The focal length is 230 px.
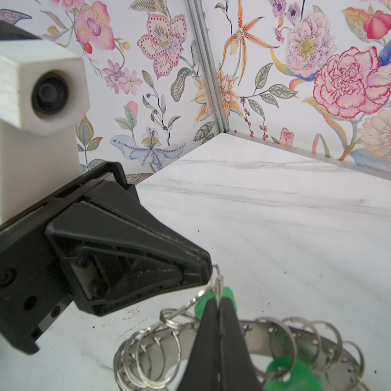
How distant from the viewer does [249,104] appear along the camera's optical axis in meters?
0.694

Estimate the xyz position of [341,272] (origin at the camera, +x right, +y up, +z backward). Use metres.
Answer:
(0.211, -0.104, -0.324)

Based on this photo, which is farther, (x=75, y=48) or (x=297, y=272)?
(x=75, y=48)

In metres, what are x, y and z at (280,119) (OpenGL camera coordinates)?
(0.239, 0.201, -0.625)

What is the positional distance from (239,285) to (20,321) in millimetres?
290

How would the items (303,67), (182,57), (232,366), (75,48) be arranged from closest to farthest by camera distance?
(232,366), (303,67), (75,48), (182,57)

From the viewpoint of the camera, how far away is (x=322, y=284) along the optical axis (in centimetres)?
32.2

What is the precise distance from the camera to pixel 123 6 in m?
0.588

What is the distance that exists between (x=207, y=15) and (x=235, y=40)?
12.3 cm

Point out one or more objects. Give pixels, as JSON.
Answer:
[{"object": "keyring", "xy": [325, 347]}, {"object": "green tag", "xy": [229, 294]}]

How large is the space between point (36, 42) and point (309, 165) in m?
0.545

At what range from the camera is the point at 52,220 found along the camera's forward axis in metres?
0.125

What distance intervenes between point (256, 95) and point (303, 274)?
1.628 ft

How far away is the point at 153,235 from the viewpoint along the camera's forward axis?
12.6 centimetres

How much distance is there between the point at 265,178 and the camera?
1.791 feet

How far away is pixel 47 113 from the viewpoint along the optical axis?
11.0 centimetres

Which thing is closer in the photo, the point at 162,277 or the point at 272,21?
the point at 162,277

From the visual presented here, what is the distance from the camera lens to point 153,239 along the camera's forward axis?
12.4 centimetres
